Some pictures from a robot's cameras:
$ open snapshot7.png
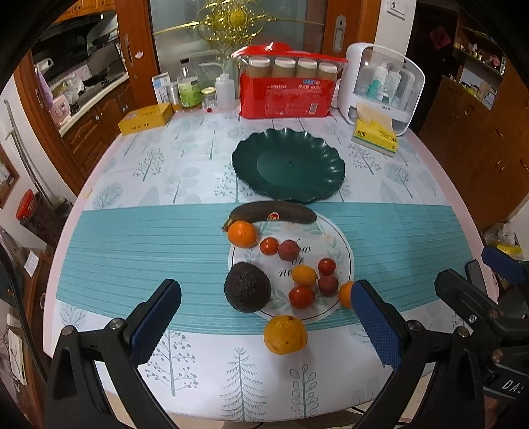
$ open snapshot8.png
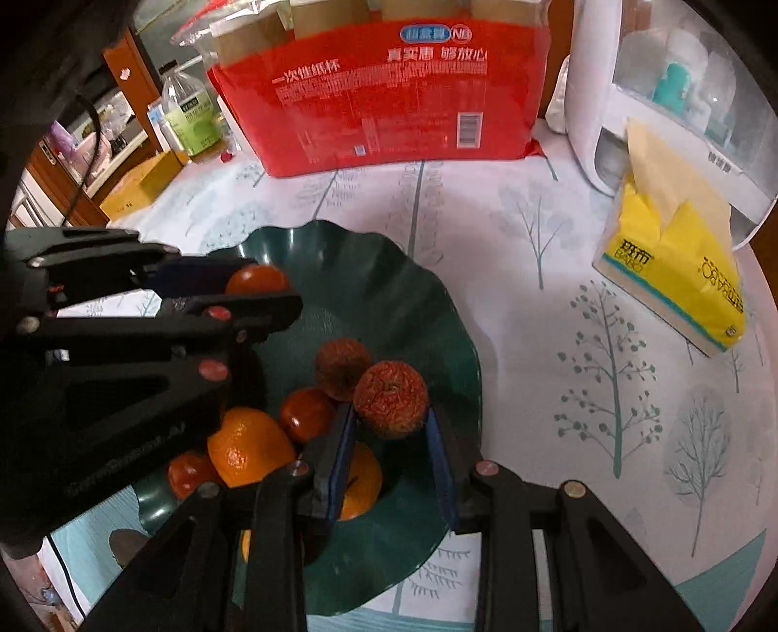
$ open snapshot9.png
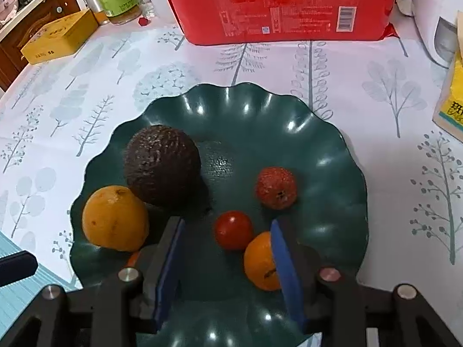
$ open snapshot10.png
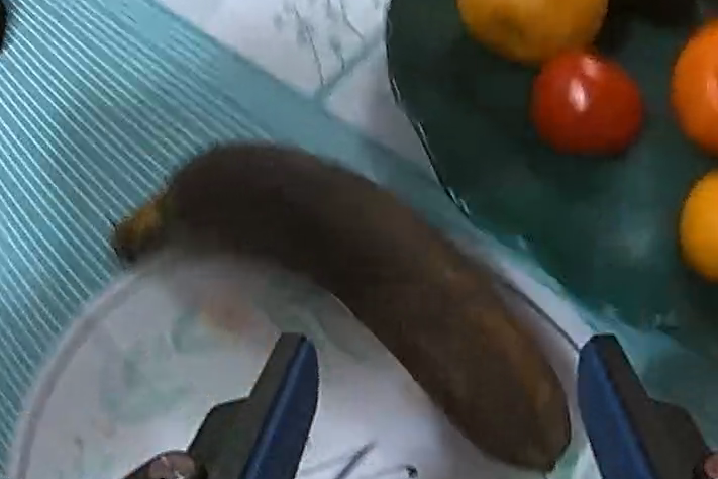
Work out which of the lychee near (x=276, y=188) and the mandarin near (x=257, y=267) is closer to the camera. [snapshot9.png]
mandarin
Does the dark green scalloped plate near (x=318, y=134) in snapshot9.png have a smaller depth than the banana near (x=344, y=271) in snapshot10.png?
No
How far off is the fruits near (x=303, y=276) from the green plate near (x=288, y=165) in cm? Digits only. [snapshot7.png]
25.1
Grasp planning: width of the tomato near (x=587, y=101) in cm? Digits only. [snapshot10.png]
3.7
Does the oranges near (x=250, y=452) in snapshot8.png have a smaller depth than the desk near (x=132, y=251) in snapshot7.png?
Yes
